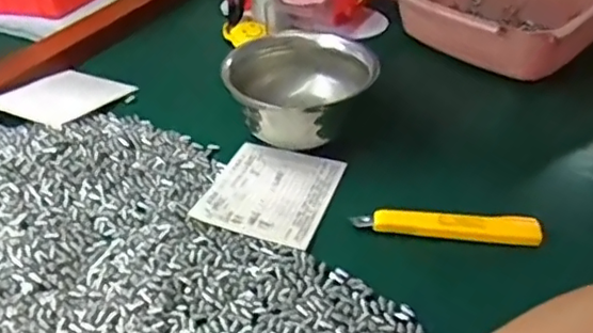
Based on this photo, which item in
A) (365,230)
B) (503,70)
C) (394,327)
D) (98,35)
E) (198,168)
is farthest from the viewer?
(98,35)

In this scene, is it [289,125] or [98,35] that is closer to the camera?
[289,125]

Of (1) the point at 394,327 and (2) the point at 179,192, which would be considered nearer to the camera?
(1) the point at 394,327

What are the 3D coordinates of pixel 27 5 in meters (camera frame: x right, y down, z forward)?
(-0.302, -0.180, 0.711)

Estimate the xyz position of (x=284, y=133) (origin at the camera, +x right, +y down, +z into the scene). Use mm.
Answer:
(-10, -25, 497)

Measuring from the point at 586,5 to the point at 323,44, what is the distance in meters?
0.45

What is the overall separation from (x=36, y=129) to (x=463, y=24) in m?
0.39

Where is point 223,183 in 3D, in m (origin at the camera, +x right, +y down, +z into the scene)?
(-0.057, 0.013, 0.492)

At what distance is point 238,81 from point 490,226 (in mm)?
241

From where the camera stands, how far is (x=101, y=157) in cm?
51.0

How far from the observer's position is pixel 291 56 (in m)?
0.56

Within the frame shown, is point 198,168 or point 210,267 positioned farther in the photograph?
point 198,168

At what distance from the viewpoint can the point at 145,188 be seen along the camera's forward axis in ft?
1.61

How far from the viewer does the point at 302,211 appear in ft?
1.54

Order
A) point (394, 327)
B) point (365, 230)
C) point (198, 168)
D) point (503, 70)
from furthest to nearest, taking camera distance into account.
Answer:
point (503, 70) > point (198, 168) > point (365, 230) > point (394, 327)

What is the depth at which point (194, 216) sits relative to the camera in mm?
458

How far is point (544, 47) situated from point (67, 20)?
1.633ft

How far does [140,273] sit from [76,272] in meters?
0.05

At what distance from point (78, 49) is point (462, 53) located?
1.536 ft

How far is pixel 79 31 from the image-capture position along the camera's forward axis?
0.79m

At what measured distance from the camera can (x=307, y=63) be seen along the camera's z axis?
56.3cm

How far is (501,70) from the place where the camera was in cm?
61.7

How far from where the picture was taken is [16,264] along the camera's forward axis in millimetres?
419
